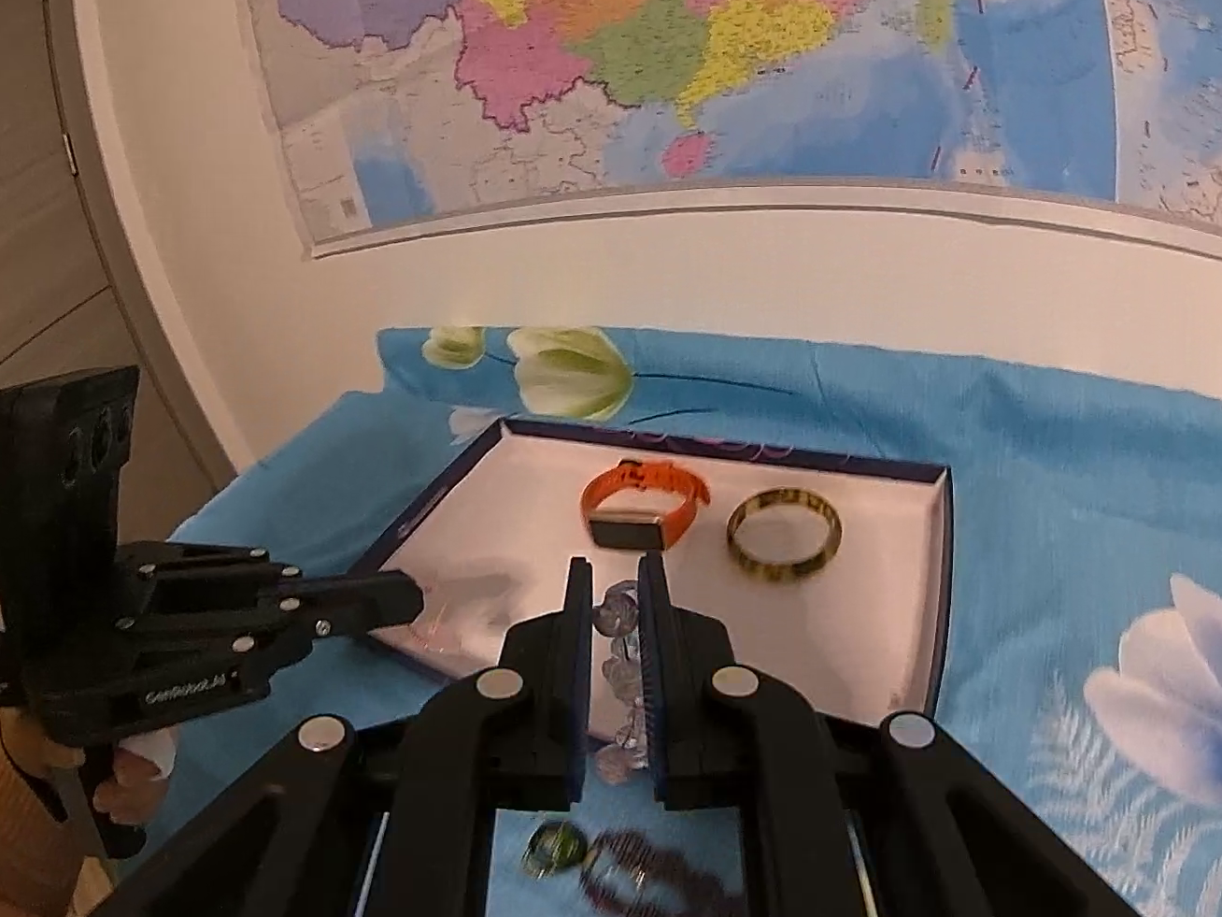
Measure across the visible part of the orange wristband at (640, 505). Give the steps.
Real size ≈ 7.0 cm
Endpoints: (580, 502), (697, 509)
Size in pixels = √((697 − 580)² + (509 − 502)²) = 117 px
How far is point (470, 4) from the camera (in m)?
0.342
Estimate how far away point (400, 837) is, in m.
0.050
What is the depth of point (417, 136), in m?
0.443
